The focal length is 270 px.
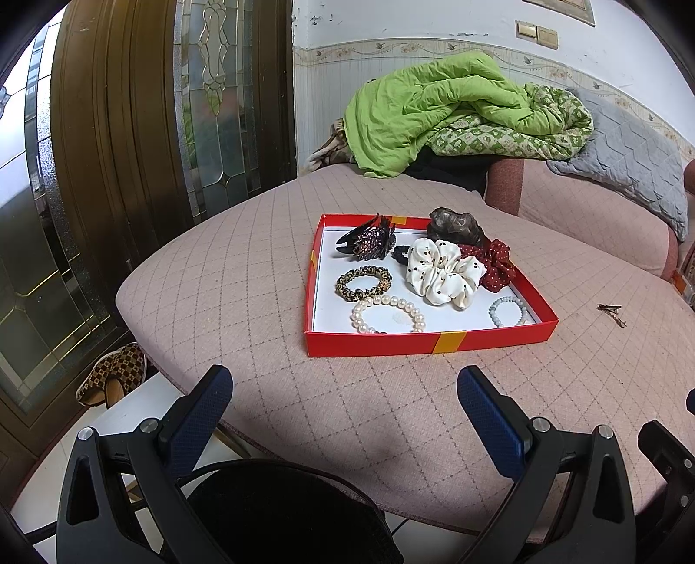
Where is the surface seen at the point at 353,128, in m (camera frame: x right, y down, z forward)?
(0.024, -0.512, 0.735)

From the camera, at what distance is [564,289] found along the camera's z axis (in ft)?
1.072

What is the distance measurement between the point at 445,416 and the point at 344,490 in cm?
9.6

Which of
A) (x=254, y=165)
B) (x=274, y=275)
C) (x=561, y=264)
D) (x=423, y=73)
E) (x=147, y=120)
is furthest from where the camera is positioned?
(x=254, y=165)

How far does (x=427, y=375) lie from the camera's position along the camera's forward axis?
212mm

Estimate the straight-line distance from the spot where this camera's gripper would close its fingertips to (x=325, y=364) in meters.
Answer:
0.100

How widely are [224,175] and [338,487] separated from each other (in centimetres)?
101.4

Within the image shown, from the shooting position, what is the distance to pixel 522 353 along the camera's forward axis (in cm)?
22.6

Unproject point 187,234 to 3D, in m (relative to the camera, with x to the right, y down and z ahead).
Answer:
(-0.316, -0.112, 0.461)

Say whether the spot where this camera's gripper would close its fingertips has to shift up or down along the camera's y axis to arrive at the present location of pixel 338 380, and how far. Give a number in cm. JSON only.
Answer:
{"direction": "down", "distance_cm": 4.0}

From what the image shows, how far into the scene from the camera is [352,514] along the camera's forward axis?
0.128 m

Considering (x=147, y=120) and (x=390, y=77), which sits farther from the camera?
(x=390, y=77)

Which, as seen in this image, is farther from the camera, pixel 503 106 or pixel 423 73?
pixel 423 73

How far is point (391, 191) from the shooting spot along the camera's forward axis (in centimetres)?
62.7

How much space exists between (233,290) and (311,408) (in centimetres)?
17.6

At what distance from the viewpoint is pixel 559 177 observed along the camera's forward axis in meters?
0.528

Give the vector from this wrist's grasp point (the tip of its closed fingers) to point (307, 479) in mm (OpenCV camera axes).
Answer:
(-25, 87, 10)

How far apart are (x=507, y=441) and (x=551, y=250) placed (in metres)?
0.554

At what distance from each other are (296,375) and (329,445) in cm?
6.7

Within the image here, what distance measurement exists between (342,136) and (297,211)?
44.3 cm

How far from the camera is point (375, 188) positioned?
2.109ft

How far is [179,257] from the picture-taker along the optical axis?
380 mm

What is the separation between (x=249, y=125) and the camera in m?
0.859

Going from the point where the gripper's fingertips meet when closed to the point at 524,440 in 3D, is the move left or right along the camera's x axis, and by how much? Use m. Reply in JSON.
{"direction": "right", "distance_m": 0.053}

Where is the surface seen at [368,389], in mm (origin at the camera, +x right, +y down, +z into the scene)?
(18, 80, 206)

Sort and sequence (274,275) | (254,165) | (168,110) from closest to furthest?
(274,275) < (168,110) < (254,165)

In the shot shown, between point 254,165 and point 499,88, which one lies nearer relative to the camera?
point 499,88
